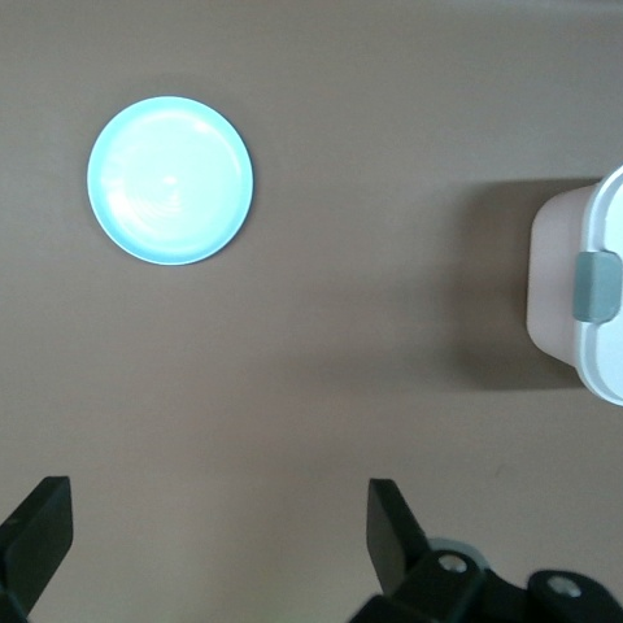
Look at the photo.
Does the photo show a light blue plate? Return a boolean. true
